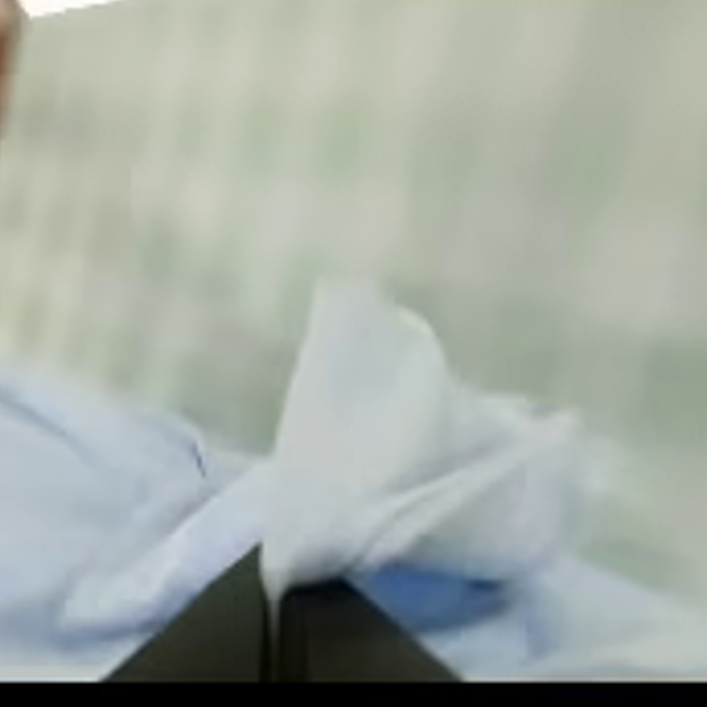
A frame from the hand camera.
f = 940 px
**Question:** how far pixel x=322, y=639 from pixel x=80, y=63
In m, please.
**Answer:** 0.665 m.

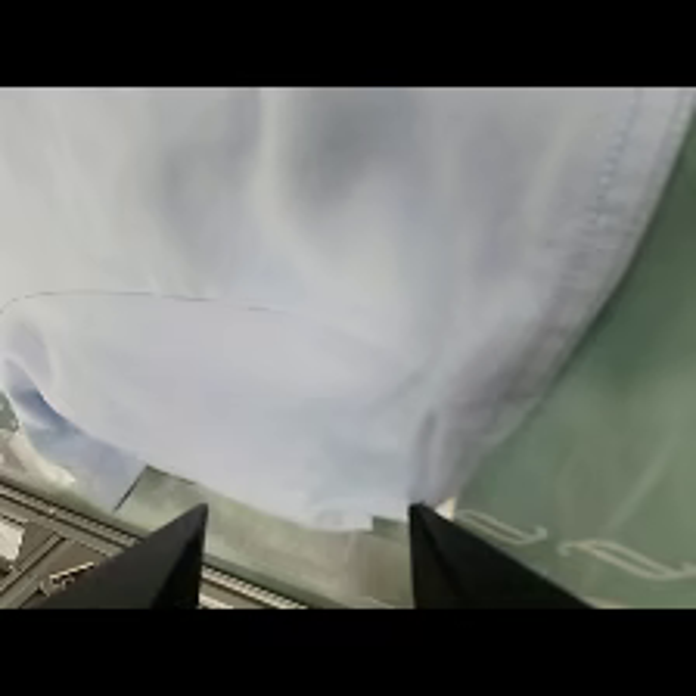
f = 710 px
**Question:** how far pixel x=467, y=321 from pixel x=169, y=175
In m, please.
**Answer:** 0.077 m.

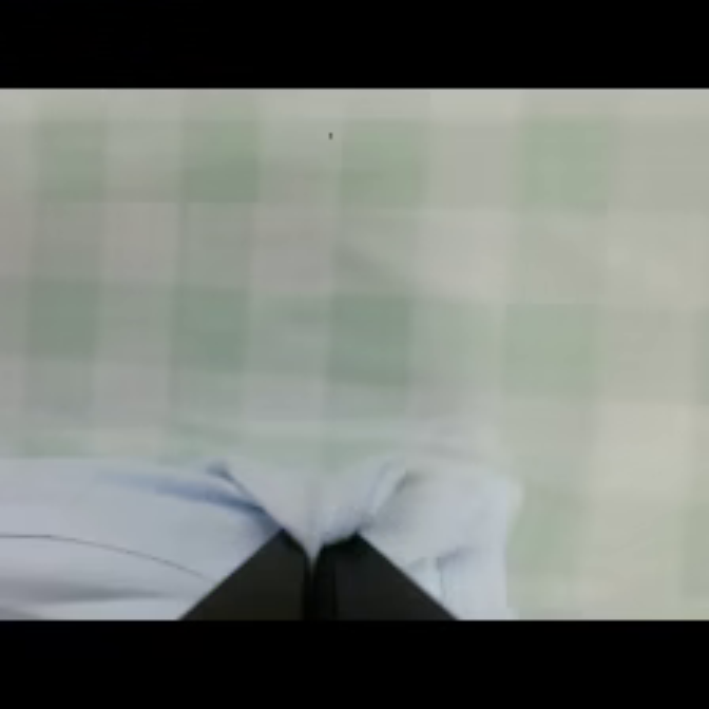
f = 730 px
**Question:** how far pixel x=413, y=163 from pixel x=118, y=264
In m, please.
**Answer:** 0.152 m.

